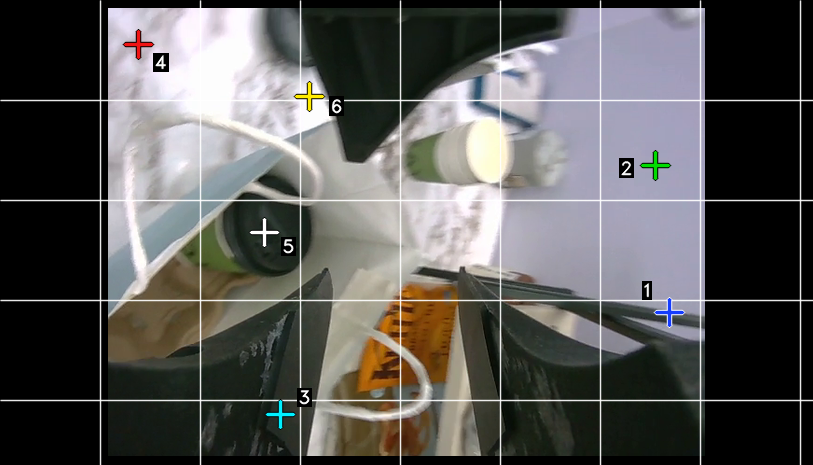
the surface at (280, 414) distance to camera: 3.5 inches
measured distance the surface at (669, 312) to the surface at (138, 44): 24.3 inches
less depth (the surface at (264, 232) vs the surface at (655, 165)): the surface at (264, 232)
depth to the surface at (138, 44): 14.5 inches
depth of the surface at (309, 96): 19.2 inches
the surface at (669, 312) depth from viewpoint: 15.2 inches
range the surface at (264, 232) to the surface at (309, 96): 10.5 inches
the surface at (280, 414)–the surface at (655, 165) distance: 27.5 inches
